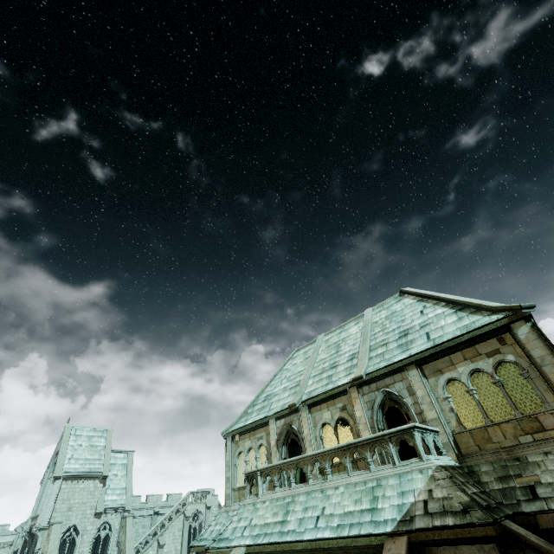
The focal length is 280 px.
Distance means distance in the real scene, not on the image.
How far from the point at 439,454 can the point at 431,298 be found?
25.9ft

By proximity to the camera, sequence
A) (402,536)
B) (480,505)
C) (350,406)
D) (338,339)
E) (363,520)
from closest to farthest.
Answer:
1. (480,505)
2. (402,536)
3. (363,520)
4. (350,406)
5. (338,339)

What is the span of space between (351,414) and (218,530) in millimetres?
10306

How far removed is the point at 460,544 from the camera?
6.89m

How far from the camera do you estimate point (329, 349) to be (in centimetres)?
1934

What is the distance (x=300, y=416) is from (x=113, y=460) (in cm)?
3363

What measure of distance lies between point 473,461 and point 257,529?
8.68 meters

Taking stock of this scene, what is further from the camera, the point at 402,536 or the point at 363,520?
the point at 363,520

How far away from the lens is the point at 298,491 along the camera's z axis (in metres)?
11.5

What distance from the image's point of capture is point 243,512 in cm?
1267

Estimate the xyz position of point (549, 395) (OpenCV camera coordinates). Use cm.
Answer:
(904, 392, 920)

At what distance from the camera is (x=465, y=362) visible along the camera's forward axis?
1126 cm

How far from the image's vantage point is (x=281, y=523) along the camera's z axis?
10.7m

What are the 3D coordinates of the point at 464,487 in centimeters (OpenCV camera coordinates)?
(542, 610, 802)

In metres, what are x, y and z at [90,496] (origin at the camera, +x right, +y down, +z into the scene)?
(-20.76, 24.42, 30.83)

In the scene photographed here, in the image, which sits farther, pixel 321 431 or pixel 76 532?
pixel 76 532

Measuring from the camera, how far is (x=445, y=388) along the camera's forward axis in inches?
450

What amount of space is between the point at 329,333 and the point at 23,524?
43836mm

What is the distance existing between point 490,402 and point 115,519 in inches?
1571

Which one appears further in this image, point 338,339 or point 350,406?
point 338,339

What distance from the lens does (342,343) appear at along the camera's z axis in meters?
18.8

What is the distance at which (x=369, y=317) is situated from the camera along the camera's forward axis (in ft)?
62.0

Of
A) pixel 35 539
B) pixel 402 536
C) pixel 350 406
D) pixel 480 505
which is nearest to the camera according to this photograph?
pixel 480 505
